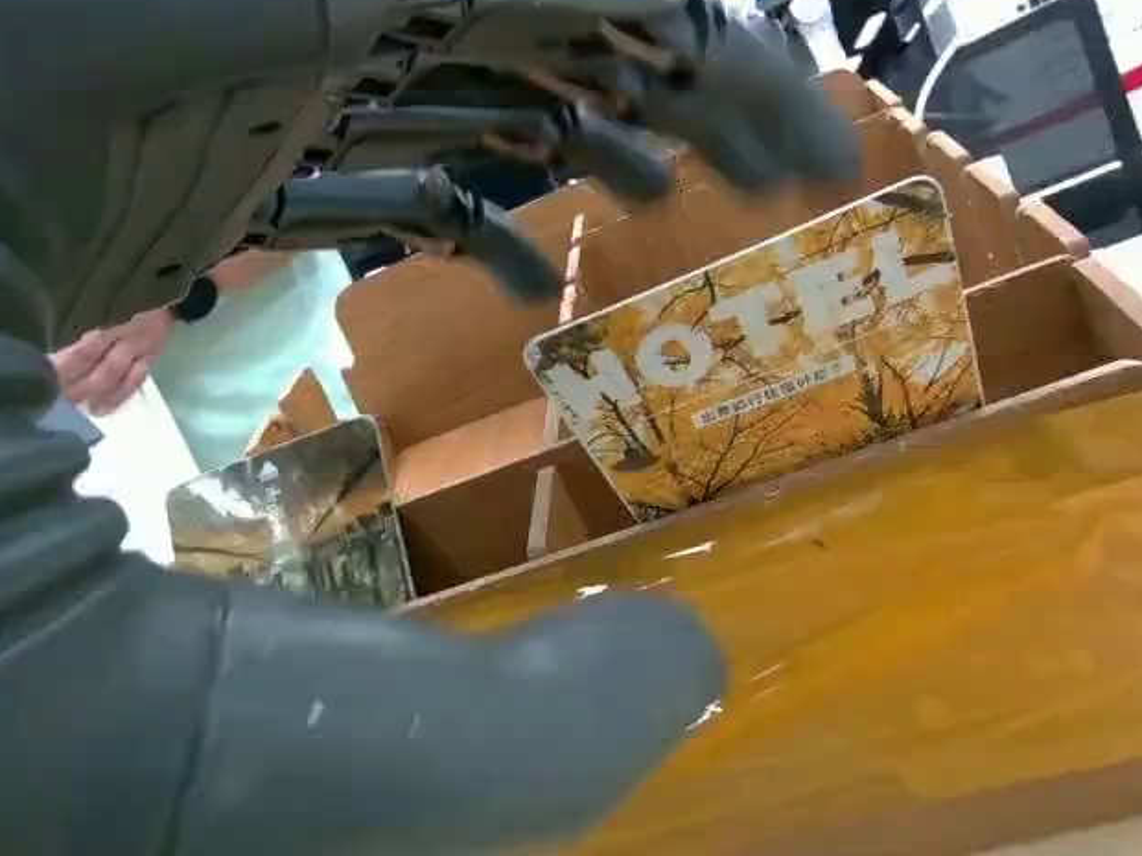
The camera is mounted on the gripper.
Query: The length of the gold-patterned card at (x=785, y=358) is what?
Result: ~0.052 m.
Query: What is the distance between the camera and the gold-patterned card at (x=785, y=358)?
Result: ~0.102 m.
